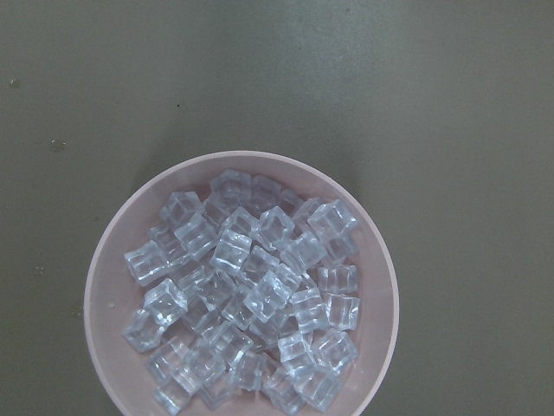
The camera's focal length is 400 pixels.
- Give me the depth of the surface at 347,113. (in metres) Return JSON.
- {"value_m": 0.352}
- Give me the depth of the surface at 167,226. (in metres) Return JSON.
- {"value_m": 0.292}
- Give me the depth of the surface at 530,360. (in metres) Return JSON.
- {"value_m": 0.345}
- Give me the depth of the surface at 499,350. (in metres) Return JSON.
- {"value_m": 0.345}
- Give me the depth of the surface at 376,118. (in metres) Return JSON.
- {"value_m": 0.352}
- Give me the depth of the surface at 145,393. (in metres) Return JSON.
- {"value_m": 0.274}
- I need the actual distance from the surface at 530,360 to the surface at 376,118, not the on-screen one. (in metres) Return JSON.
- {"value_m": 0.249}
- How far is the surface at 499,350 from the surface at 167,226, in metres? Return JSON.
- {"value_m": 0.298}
